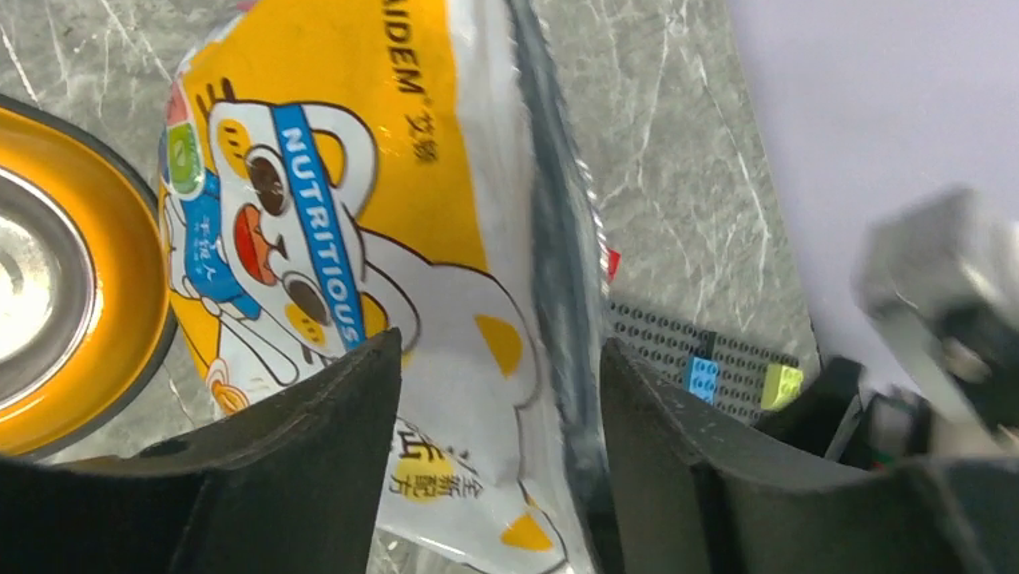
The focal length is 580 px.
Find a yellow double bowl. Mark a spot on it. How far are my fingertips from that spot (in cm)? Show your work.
Where the fingertips would meet: at (500, 346), depth ~ 14.9 cm
Yellow double bowl: at (66, 324), depth ~ 32.0 cm
Ahead = object depth - fingertip depth = 32.0 - 14.9 = 17.1 cm
Right of the fingertips ~ -25.0 cm
Down from the fingertips ~ 0.9 cm
Distance = sqrt(ahead**2 + right**2 + down**2) = sqrt(17.1**2 + (-25.0)**2 + 0.9**2) = 30.3 cm
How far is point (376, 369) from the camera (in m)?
0.123
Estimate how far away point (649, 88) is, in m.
0.560
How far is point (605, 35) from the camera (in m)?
0.535
